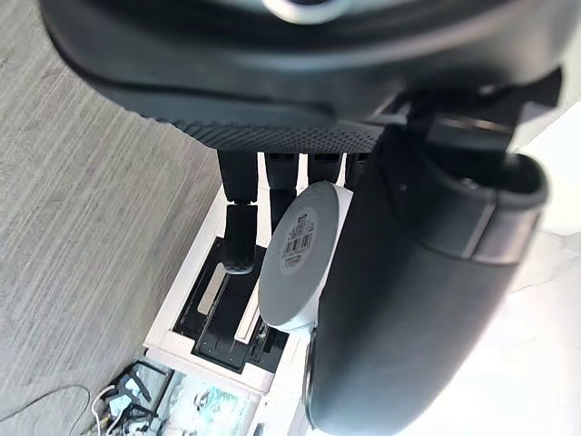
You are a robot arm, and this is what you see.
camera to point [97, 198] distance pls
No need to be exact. ~0.92 m
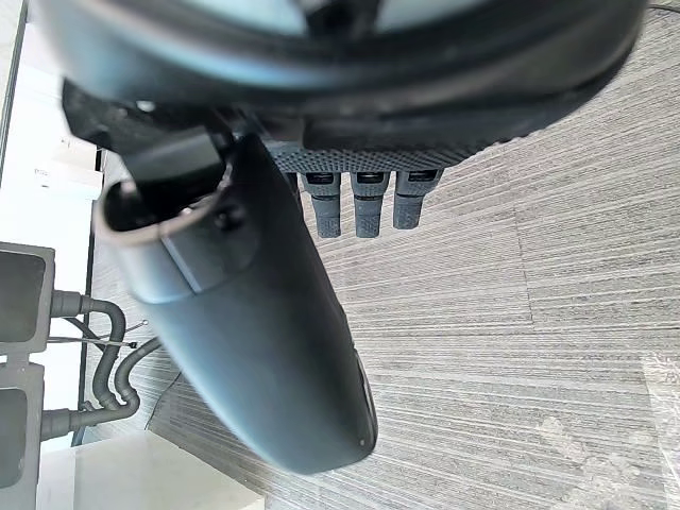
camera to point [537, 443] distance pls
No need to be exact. ~0.57 m
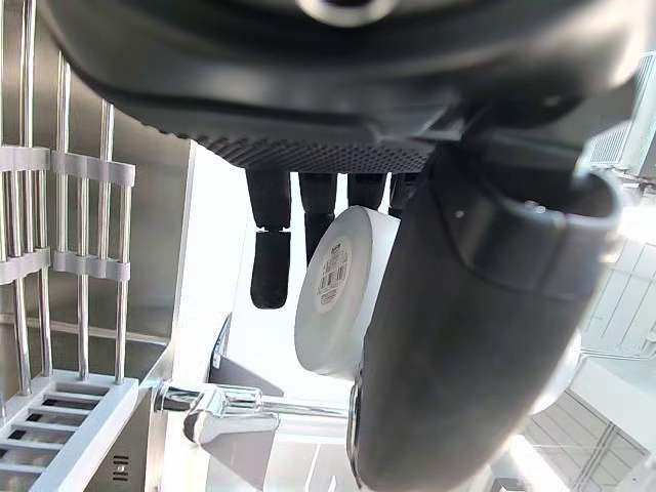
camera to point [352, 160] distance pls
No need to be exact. ~0.08 m
